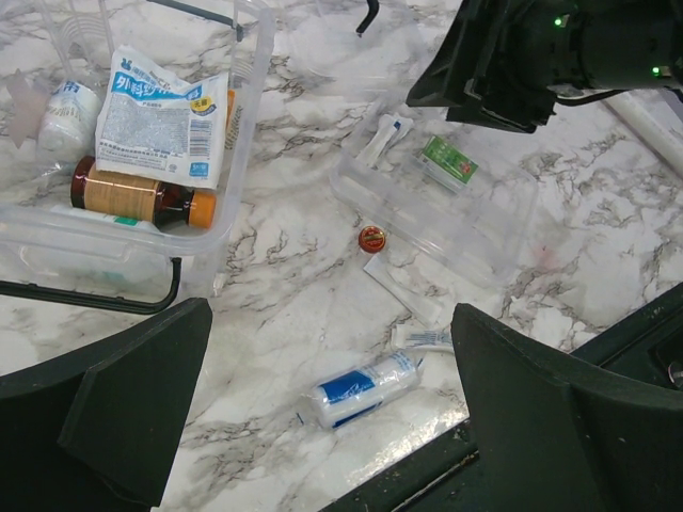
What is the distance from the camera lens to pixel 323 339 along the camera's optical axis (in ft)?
1.156

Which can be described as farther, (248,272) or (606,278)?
(606,278)

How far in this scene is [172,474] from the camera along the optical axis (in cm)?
28.4

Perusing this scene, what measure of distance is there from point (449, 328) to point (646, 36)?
261 millimetres

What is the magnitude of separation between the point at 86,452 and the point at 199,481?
244mm

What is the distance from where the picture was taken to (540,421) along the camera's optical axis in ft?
0.269

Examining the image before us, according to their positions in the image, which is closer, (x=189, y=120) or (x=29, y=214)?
(x=29, y=214)

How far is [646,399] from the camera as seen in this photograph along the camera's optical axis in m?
0.064

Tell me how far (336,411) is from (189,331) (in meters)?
0.199

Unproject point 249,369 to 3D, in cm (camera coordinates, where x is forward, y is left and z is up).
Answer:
(32.6, 7.4, -8.5)

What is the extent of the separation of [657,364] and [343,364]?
14.02 inches

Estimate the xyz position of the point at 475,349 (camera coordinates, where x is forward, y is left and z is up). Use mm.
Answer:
(122, -38, -26)

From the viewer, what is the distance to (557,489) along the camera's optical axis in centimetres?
7.6

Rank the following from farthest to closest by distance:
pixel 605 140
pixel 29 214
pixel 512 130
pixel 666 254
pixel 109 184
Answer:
pixel 605 140
pixel 666 254
pixel 512 130
pixel 109 184
pixel 29 214

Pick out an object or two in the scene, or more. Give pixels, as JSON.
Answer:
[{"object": "clear tray", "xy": [486, 229]}]

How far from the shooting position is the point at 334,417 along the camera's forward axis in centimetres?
30.5

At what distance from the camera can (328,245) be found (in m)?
0.389

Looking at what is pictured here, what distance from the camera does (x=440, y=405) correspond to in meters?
0.360
